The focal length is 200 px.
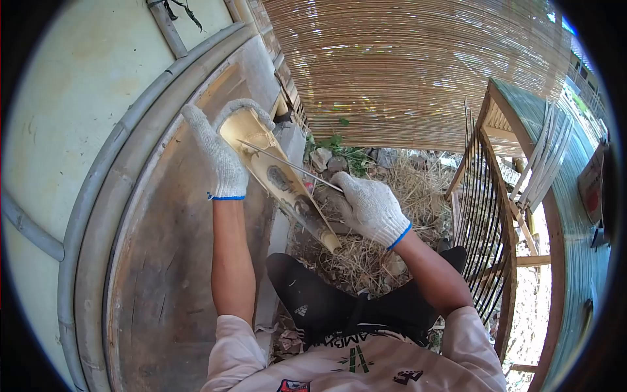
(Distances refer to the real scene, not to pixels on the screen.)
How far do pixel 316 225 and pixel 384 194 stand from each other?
0.41 meters

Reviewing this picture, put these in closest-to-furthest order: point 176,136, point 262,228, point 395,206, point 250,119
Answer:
point 250,119 → point 395,206 → point 176,136 → point 262,228

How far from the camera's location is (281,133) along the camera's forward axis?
1.23m

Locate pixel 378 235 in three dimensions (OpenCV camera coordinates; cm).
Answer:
(10.6, 6.5, 29.6)

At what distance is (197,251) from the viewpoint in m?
0.48

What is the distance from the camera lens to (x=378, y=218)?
294 millimetres

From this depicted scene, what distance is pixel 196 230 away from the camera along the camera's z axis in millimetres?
483

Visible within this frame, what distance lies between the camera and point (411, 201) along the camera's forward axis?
3.644 ft

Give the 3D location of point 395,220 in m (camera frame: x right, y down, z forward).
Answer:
(0.133, 0.043, 0.295)

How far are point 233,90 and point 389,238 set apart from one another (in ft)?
2.30

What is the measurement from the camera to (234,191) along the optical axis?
0.27m

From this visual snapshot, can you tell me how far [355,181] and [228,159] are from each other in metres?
0.19

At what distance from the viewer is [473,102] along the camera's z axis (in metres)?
0.68

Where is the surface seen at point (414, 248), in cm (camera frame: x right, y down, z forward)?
(16.5, 8.8, 28.2)

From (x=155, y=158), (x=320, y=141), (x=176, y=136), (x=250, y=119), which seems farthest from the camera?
(x=320, y=141)

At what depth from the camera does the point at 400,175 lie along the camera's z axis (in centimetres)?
122.3

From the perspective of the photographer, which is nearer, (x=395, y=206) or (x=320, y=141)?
(x=395, y=206)

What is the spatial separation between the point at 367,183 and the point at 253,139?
7.53 inches

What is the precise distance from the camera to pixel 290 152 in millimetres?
1128

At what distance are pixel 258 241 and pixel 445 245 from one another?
0.95 metres

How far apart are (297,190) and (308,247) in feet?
2.30

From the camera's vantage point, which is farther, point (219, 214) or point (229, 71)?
point (229, 71)

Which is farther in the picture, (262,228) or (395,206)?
(262,228)
